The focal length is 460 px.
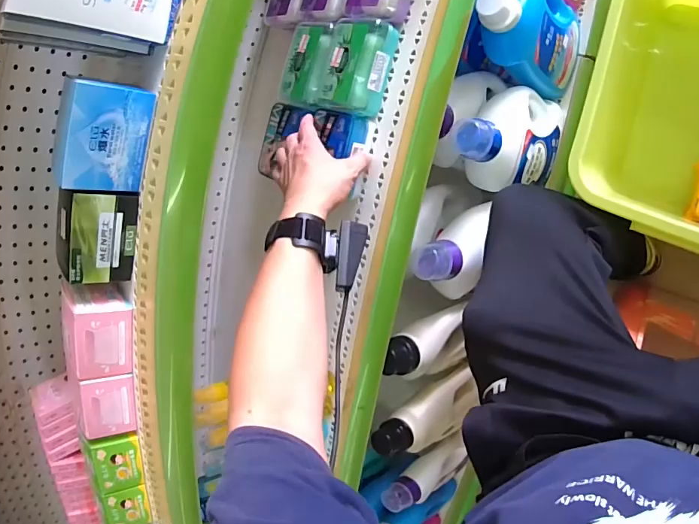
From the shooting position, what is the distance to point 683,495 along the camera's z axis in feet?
0.774

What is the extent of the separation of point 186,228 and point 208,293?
498 mm

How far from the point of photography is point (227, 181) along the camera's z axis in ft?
2.472

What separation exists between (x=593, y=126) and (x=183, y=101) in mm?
574

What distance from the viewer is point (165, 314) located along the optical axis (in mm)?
340

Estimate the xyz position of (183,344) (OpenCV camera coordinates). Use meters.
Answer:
(-0.137, 0.067, 0.356)

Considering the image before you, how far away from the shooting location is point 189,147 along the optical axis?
306mm

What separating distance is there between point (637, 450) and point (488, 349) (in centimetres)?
19.1

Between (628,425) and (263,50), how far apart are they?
0.717 meters

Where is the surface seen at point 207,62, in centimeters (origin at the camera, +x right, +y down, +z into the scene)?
(-10.5, -13.2, 28.9)

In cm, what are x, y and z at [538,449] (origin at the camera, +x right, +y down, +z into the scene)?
(16.1, 17.4, 36.9)

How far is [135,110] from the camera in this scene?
1.053 ft

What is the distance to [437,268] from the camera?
2.098ft

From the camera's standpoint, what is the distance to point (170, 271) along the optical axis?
331mm

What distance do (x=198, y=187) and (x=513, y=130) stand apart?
18.86 inches

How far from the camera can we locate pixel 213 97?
29.6cm

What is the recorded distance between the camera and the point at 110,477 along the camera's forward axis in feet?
1.343

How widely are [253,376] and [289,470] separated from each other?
0.344ft

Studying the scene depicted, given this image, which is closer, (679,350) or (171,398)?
(171,398)
